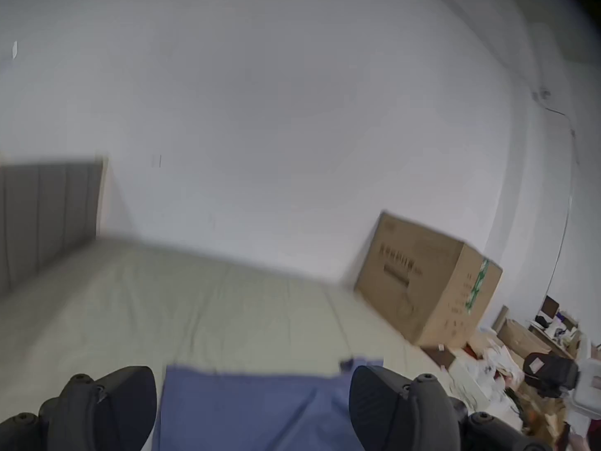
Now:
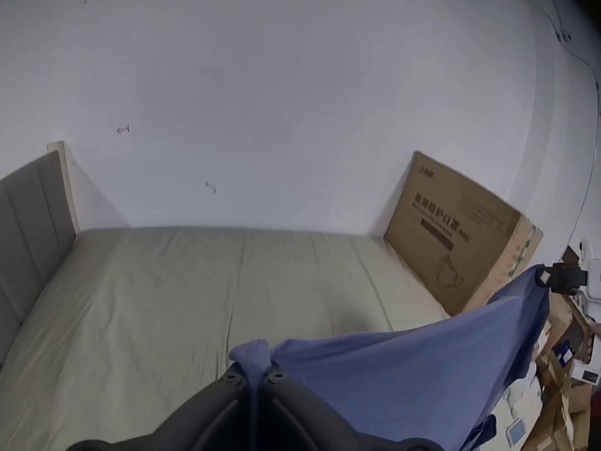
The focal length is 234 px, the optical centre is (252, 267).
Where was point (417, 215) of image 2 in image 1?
[381, 262]
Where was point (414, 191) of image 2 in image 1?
[379, 243]
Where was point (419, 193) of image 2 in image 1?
[383, 243]
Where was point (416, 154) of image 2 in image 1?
[383, 213]
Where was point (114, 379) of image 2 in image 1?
[108, 315]
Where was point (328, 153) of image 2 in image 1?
[306, 207]
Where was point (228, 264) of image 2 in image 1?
[215, 275]
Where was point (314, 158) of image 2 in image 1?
[294, 210]
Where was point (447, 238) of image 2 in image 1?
[405, 277]
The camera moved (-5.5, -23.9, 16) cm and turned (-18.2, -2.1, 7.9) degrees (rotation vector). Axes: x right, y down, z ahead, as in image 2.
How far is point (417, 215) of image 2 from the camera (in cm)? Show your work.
In image 1: (381, 262)
Lens distortion: too large to triangulate
Depth ≈ 91.8 cm
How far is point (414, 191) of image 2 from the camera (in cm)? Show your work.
In image 1: (379, 243)
Lens distortion: too large to triangulate
Depth ≈ 92.1 cm
